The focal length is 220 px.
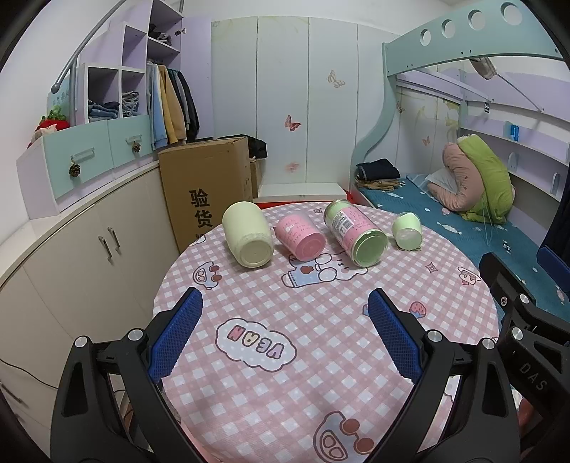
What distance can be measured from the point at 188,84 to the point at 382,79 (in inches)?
59.22

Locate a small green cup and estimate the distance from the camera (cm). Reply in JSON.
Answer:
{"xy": [407, 230], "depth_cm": 34.8}

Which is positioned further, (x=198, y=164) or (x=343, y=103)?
(x=343, y=103)

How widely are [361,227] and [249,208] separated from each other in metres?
0.183

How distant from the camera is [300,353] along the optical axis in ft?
0.678

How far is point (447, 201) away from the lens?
1.191m

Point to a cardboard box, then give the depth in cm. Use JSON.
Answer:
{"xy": [206, 182], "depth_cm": 101.6}

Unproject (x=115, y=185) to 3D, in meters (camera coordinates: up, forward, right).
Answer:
(0.178, 0.674, -0.686)

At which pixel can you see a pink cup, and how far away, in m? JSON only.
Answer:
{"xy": [300, 237], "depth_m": 0.329}

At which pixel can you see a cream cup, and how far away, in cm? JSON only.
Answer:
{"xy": [247, 239], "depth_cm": 30.6}

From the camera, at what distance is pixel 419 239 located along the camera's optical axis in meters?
0.346

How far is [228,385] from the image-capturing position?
6.72 inches

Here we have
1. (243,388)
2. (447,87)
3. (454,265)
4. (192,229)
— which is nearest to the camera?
(243,388)

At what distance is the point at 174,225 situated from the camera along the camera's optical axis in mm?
1140

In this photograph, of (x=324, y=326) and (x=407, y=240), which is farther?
(x=407, y=240)

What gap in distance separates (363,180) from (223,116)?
1159mm

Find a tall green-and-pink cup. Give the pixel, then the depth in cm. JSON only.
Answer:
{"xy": [354, 237], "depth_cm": 31.3}

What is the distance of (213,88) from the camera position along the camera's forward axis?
1.353 metres

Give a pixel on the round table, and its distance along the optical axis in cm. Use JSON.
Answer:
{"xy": [285, 374], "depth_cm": 18.5}

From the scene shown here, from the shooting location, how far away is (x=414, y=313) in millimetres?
238

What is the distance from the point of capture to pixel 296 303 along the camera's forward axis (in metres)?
0.274

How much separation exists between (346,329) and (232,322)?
137 mm

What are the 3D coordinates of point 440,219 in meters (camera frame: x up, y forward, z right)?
(0.062, 1.079, 0.928)
